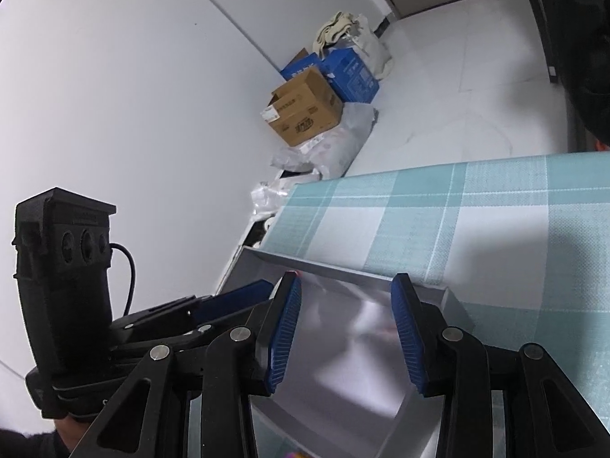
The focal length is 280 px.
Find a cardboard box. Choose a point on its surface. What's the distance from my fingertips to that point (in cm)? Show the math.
Where the fingertips would meet: pixel (348, 284), depth ≈ 12.9 cm
Cardboard box: pixel (305, 106), depth ≈ 102.5 cm
Forward = object depth - fingertip depth = 102.5 - 12.9 = 89.6 cm
Right of the fingertips ≈ -15.9 cm
Down from the fingertips ≈ -42.8 cm
Straight-line distance = sqrt(forward^2 + right^2 + down^2) = sqrt(89.6^2 + (-15.9)^2 + (-42.8)^2) = 100.6 cm
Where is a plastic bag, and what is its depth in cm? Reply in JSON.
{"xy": [328, 153], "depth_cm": 102.2}
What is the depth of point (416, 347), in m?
0.072
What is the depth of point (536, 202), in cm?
16.2
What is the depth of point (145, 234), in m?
0.803
